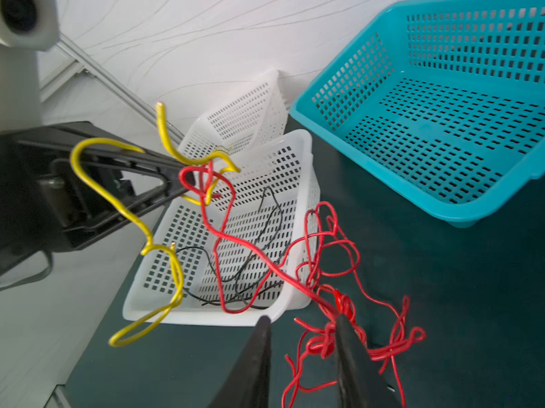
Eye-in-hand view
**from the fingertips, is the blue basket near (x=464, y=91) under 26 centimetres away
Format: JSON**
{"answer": false}

